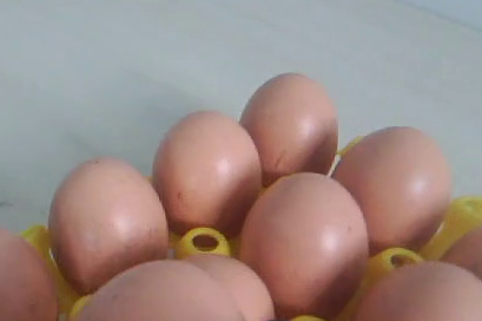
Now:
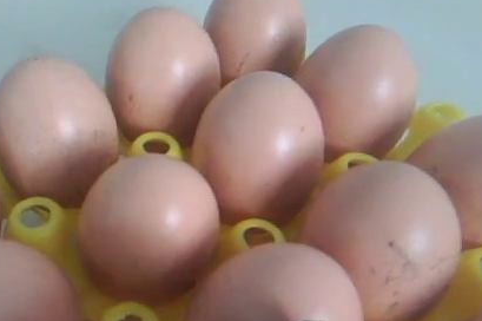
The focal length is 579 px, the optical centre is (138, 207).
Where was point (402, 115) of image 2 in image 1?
[438, 210]
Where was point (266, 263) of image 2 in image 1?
out of view
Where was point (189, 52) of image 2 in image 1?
[233, 152]
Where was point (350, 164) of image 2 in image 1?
[395, 261]
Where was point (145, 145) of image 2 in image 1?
[194, 240]
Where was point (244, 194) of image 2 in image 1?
[295, 290]
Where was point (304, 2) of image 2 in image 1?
[326, 94]
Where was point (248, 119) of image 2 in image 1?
[296, 219]
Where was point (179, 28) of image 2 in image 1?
[224, 131]
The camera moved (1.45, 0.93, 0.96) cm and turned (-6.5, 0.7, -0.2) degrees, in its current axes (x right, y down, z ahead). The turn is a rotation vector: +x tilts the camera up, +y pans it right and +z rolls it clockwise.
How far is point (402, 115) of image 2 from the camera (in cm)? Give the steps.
Same point in image 1: (438, 210)
Lens distortion: small
Corrected for the turn = (438, 210) rotated by (6.5, -0.7, 0.2) degrees = (431, 145)
Disparity in y = 145 - 115 = 30 px
Pixels from centre = 145 - 207 = -62 px
Depth = (focal length · move down - pixels from centre · move ahead) / disparity = (579 · 0.93 - (-62) · 0.96) / 30 = (538.47 - (-59.52)) / 30 = 597.99 / 30 = 19.9 cm
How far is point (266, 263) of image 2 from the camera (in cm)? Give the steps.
Same point in image 1: out of view, so can't triangulate
Estimated depth ≈ 13.6 cm
